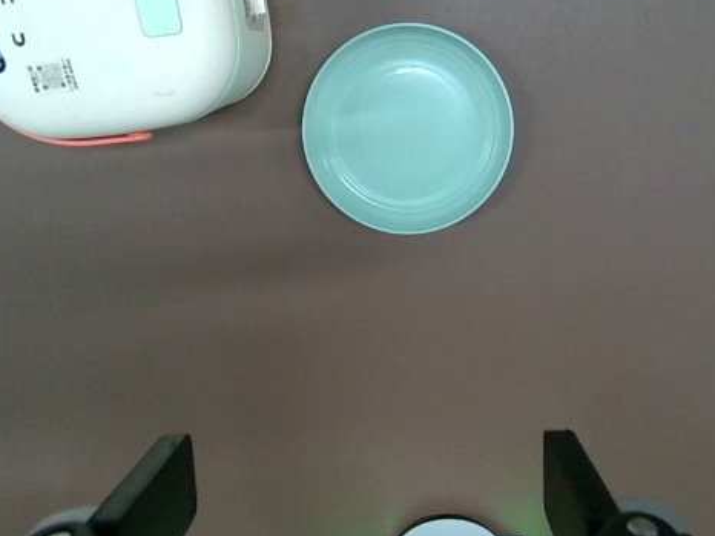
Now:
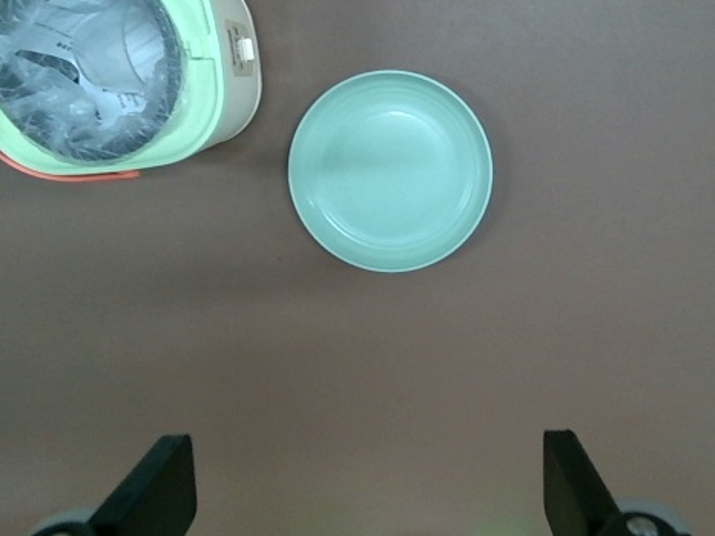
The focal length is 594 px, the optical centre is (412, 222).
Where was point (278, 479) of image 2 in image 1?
[299, 448]
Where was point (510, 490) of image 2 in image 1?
[532, 451]
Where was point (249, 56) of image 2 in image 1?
[260, 9]
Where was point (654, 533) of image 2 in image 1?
on the gripper
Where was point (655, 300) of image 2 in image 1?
[680, 256]
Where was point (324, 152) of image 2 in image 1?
[338, 112]
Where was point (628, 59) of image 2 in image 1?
[652, 6]
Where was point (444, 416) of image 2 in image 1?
[465, 380]
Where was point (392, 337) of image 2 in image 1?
[411, 301]
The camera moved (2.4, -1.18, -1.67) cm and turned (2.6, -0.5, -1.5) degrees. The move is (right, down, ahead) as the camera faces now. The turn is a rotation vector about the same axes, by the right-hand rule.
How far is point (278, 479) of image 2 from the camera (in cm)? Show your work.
In image 1: (299, 448)
Lens distortion: small
Without the rotation = (299, 448) rotated by (-2.6, 0.5, 1.5) degrees = (296, 476)
Disparity in x = 296 − 278 = 18 px
Pixels from centre = 296 − 412 = -116 px
Depth = (focal length × move right − pixels from centre × move ahead) / disparity = (594 × 2.4 − (-116) × (-1.67)) / 18 = (1425.6 − 193.72) / 18 = 1231.88 / 18 = 68.4 cm
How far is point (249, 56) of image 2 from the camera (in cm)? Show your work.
In image 1: (260, 9)
Lens distortion: small
Without the rotation = (260, 9) rotated by (-2.6, 0.5, 1.5) degrees = (273, 36)
Disparity in x = 273 − 249 = 24 px
Pixels from centre = 273 − 412 = -139 px
Depth = (focal length × move right − pixels from centre × move ahead) / disparity = (594 × 2.4 − (-139) × (-1.67)) / 24 = (1425.6 − 232.13) / 24 = 1193.47 / 24 = 49.7 cm
